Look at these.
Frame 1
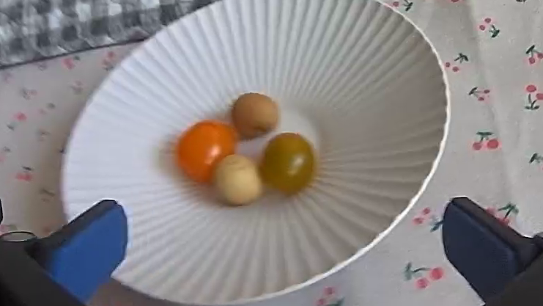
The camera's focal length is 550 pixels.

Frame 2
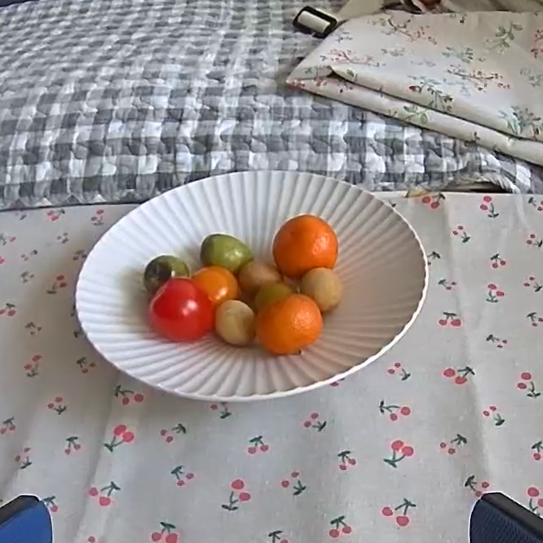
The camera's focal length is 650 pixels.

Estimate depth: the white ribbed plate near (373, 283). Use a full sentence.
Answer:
The white ribbed plate near (373, 283) sits 39.7 cm from the camera.
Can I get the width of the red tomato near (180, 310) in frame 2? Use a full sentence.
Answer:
Width-wise, the red tomato near (180, 310) in frame 2 comes in at 3.8 cm.
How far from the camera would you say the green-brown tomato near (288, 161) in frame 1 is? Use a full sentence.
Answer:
The camera is separated from the green-brown tomato near (288, 161) in frame 1 by 27.7 cm.
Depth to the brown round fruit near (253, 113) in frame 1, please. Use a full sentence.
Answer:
The estimated depth of the brown round fruit near (253, 113) in frame 1 from the camera is 30.9 cm.
